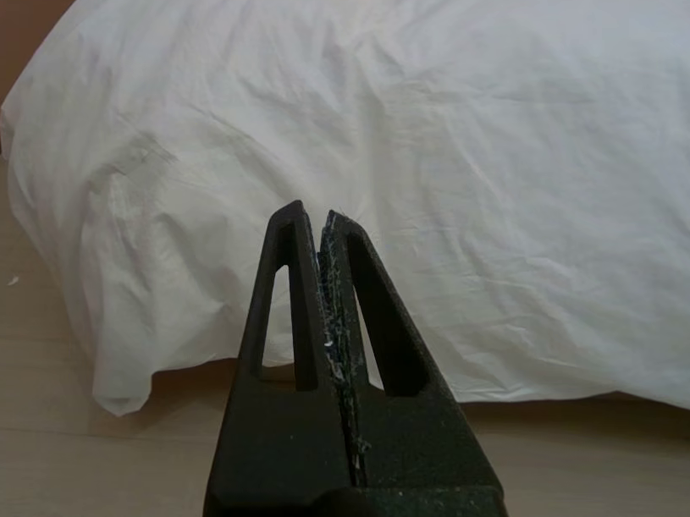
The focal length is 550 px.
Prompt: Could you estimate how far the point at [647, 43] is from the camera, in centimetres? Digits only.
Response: 57.3

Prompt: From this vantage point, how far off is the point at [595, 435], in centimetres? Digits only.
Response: 87.2

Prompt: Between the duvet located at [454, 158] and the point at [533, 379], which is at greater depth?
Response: point at [533, 379]

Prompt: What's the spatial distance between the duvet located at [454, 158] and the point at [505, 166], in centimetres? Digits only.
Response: 5.3

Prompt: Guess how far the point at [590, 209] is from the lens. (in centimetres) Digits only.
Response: 58.4

